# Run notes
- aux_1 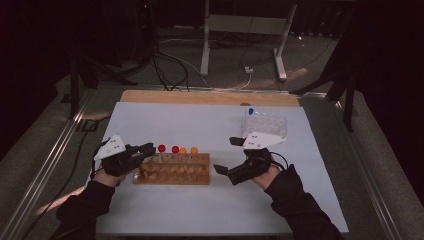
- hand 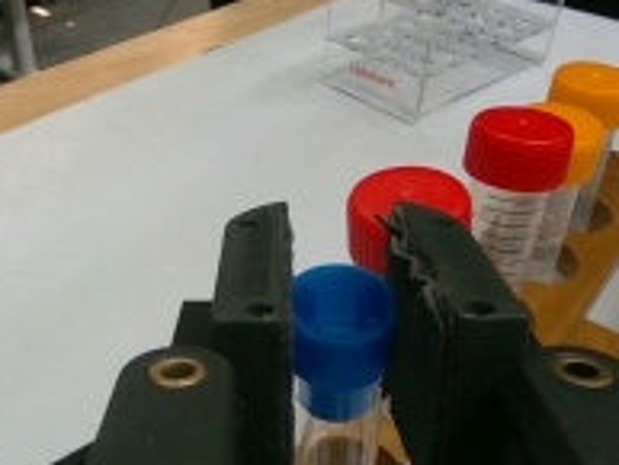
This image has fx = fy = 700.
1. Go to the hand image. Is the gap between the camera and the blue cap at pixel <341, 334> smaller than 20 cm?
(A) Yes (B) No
(A) Yes
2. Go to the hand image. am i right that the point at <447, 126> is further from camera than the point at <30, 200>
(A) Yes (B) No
(A) Yes
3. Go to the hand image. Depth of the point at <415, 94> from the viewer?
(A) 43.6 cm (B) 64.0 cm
(A) 43.6 cm
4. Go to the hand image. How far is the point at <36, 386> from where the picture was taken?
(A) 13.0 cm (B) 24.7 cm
(B) 24.7 cm
